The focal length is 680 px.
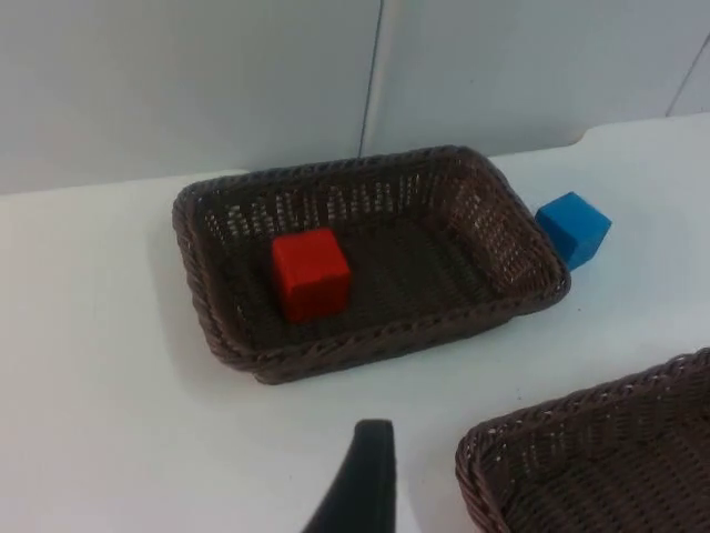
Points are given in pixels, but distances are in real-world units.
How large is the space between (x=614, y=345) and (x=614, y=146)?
0.299 meters

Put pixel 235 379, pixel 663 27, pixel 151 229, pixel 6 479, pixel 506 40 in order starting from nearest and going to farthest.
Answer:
pixel 6 479 < pixel 235 379 < pixel 151 229 < pixel 506 40 < pixel 663 27

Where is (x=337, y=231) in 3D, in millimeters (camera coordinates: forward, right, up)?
(625, -20, 44)

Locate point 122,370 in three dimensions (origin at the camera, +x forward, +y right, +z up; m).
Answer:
(0.523, -0.181, -0.070)

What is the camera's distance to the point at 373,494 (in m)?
0.089

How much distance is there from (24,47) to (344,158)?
0.315 meters

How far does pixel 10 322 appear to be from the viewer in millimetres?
539

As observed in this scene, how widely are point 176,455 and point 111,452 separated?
4.5 centimetres

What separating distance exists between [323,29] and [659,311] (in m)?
0.396

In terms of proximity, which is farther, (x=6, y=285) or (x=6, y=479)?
(x=6, y=285)

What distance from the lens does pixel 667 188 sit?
2.471 feet

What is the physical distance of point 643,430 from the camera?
517mm

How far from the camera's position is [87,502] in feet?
1.493

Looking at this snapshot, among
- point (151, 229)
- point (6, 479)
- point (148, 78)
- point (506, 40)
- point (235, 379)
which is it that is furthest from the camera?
point (506, 40)

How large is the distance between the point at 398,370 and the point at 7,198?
38.9 cm

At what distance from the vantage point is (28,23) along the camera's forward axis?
51.7cm

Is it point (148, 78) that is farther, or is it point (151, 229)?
point (151, 229)

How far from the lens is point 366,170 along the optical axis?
23.81 inches

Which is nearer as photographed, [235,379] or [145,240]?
[235,379]

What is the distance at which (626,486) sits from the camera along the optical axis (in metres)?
0.495

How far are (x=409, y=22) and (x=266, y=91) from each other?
145 millimetres

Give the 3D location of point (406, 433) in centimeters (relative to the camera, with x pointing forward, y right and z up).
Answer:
(51.6, 3.6, -11.7)

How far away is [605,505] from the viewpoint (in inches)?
18.99
